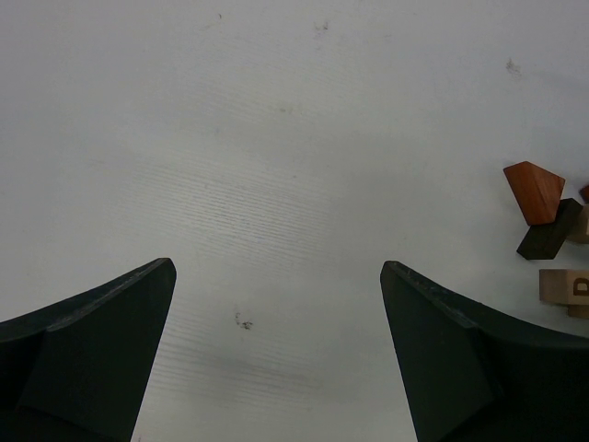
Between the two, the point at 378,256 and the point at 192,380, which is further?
the point at 378,256

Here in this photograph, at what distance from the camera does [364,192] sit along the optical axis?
1.041 ft

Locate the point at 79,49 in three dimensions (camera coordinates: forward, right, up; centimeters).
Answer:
(29.5, -17.5, 14.7)

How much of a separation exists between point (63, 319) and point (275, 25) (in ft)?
1.03

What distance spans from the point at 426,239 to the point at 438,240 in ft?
0.04

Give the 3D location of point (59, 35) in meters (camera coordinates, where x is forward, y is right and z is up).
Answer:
(0.294, -0.191, 0.158)

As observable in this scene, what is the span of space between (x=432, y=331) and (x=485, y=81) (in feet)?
1.11

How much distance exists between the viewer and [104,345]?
0.10 meters

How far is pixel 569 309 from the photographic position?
333 millimetres

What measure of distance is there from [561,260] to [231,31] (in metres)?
0.37

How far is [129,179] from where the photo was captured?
0.29 metres

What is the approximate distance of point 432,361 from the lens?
0.10 m

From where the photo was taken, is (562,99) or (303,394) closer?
(303,394)

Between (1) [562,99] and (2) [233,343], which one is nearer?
(2) [233,343]

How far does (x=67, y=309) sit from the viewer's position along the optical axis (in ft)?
0.30

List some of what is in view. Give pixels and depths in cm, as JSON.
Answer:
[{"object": "pale printed cube", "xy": [565, 285], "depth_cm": 30.7}, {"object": "red-brown wedge", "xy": [534, 189], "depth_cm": 31.4}, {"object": "dark block", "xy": [549, 232], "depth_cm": 31.0}]

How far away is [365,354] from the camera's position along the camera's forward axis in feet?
0.99

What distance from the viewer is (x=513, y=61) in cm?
35.4
